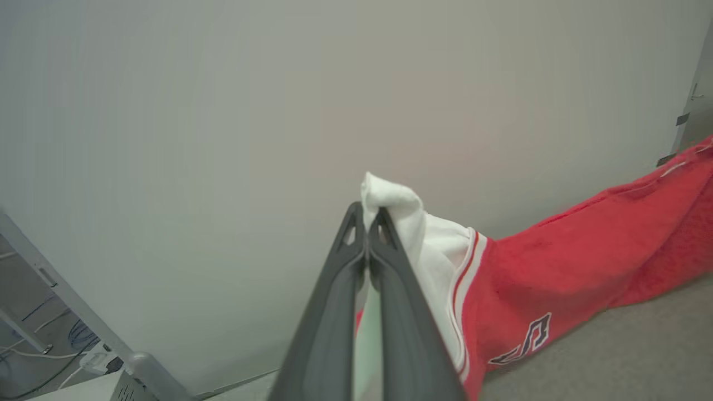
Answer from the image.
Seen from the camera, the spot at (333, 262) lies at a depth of 7.7 centimeters.
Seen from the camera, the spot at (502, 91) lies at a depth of 40.4 centimeters.
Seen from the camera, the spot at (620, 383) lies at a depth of 19.7 centimeters.
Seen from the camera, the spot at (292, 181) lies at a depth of 40.8 centimeters.
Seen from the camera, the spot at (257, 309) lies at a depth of 48.4 centimeters.
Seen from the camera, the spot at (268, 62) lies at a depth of 33.5 centimeters.
